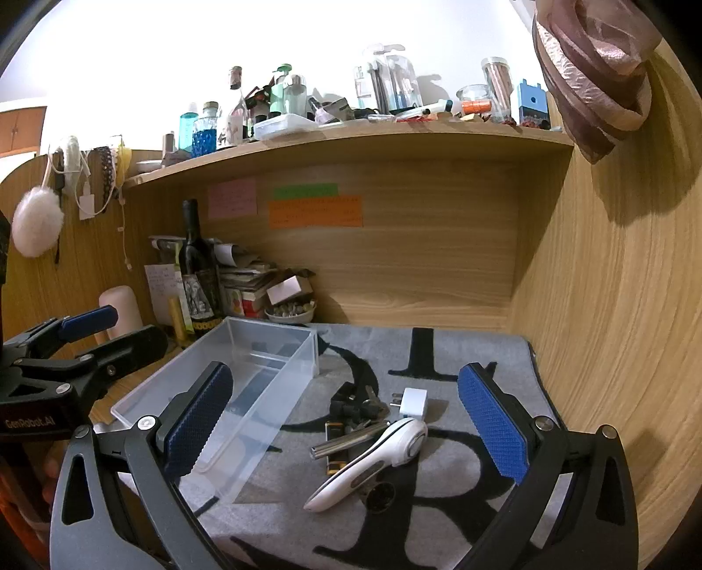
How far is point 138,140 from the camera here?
60.4 centimetres

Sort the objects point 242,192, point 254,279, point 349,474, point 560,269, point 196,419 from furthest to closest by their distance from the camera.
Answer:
point 242,192 → point 254,279 → point 560,269 → point 349,474 → point 196,419

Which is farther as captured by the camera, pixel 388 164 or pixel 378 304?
pixel 378 304

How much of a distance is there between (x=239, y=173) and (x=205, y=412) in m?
0.53

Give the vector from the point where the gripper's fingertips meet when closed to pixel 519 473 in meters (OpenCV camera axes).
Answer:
(0.050, 0.017, -0.076)

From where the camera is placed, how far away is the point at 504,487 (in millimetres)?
182

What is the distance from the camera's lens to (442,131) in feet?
0.83

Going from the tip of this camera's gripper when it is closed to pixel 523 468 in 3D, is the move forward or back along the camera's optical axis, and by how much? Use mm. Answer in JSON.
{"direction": "back", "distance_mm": 77}

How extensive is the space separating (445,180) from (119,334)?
690 mm

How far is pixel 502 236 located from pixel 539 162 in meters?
0.18

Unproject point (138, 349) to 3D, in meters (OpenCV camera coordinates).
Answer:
(-0.099, 0.028, 0.100)

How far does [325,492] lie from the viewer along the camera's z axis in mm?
188

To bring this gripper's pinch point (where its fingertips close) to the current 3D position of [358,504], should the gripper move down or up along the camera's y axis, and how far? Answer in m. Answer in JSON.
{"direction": "down", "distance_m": 0.163}

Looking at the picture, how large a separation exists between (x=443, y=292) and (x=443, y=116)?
0.36m

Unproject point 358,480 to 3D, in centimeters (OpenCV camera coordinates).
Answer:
(1.3, 17.7, 20.8)

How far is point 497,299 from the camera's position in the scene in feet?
1.65

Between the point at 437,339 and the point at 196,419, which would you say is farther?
the point at 437,339

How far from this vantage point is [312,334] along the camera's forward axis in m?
0.38

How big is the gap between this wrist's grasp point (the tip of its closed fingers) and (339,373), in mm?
291

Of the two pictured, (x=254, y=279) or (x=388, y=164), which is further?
(x=254, y=279)

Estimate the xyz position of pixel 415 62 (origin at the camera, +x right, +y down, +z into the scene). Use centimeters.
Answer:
(14.7, -47.5, 39.9)

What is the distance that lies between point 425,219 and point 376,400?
343 millimetres

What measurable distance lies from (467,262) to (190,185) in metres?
0.68

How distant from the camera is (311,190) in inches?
20.91

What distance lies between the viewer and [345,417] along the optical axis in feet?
1.04

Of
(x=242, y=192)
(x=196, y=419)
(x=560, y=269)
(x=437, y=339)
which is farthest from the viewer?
(x=242, y=192)

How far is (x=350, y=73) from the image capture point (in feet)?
1.42
